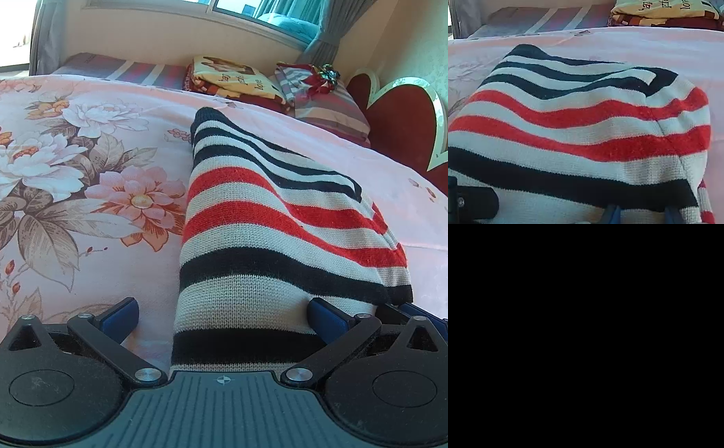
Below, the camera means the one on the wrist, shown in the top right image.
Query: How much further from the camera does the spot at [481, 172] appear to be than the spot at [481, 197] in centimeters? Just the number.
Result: 2.9
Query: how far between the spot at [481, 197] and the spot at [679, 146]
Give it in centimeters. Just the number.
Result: 12.0
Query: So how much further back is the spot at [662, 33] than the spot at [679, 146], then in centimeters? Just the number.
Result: 27.2
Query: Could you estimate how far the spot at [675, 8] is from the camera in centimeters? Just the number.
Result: 115.3
